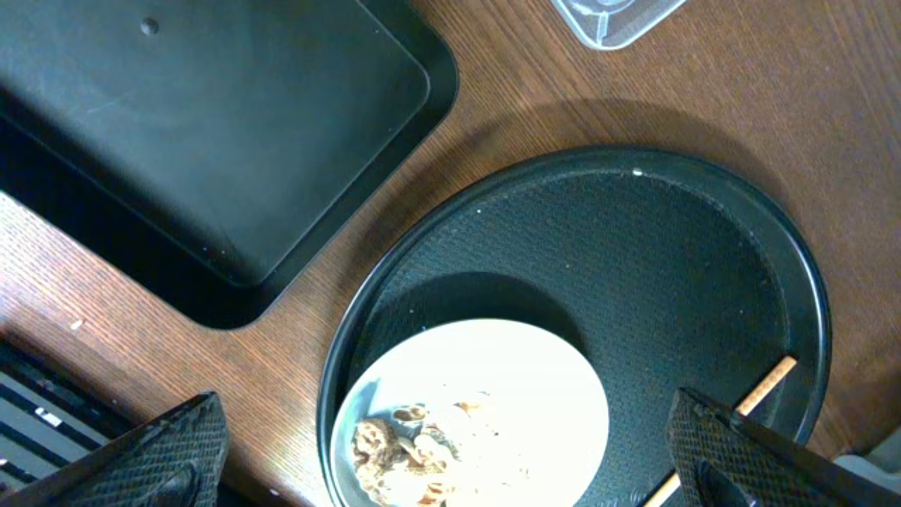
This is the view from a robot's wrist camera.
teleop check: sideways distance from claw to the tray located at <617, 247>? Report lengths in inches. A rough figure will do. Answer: My estimate is 4in right.
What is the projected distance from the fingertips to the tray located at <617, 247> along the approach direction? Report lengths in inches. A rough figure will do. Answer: 8in more.
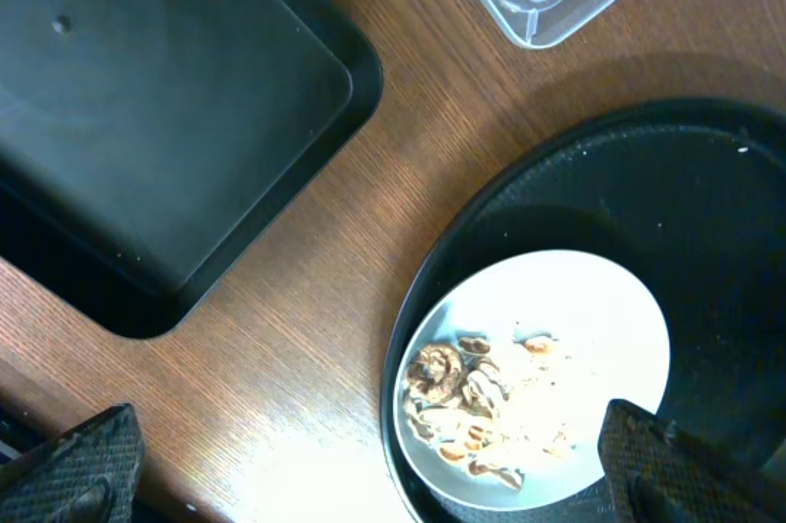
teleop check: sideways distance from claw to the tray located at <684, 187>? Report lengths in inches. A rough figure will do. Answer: My estimate is 8in right.
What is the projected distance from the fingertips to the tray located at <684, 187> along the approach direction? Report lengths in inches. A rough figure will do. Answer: 9in more.
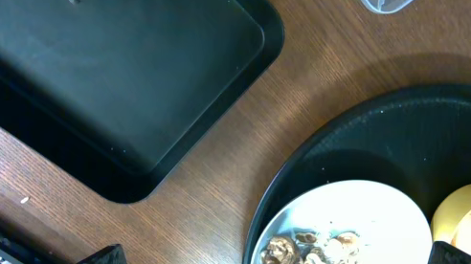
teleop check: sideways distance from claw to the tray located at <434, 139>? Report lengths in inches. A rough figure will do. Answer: My estimate is 6in right.
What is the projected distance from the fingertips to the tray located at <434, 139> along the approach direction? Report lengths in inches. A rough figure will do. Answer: 8in more.
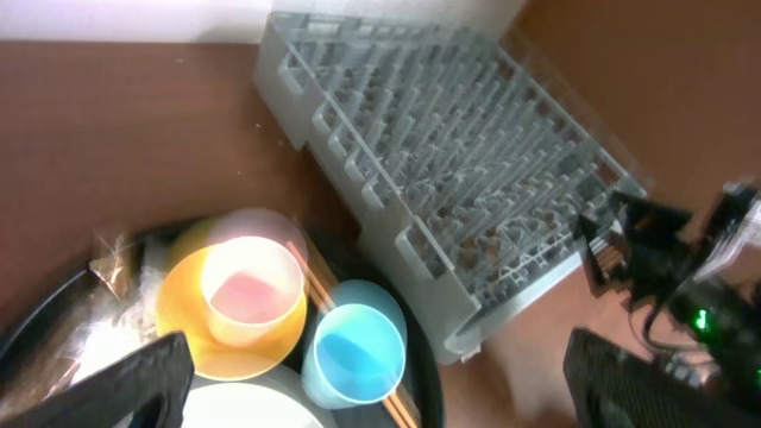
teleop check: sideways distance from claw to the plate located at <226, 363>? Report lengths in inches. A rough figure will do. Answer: My estimate is 5in left.
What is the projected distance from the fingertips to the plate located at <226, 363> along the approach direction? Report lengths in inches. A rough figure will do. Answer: 6in more.
